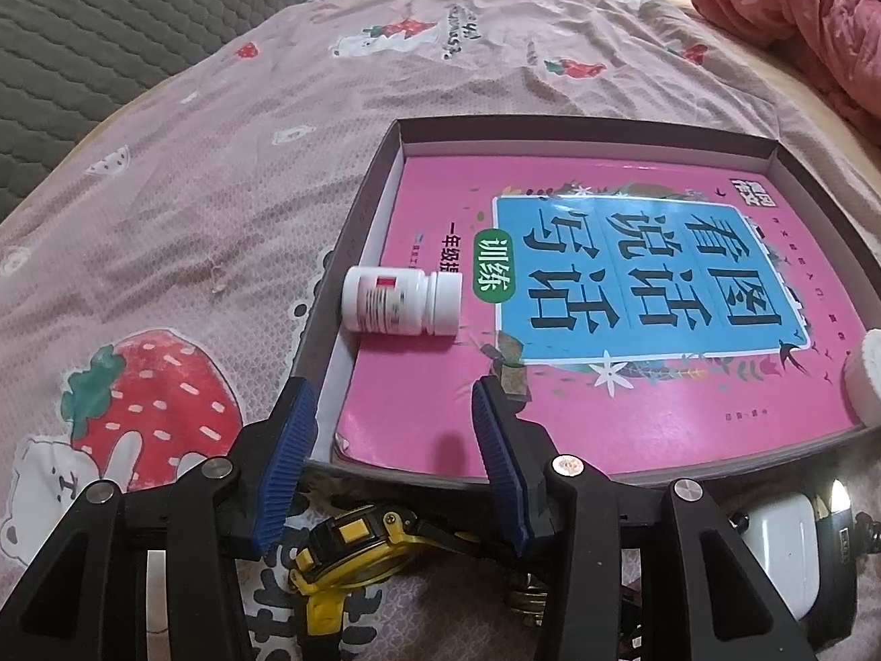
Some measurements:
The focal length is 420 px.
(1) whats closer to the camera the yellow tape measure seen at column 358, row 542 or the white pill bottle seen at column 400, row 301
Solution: yellow tape measure
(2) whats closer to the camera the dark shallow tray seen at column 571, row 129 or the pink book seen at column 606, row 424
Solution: pink book
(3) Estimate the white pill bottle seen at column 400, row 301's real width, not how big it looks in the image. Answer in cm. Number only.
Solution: 2.7
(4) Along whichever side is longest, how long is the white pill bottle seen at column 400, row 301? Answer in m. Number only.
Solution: 0.046
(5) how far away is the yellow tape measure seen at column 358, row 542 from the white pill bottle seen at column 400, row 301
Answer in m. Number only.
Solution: 0.090
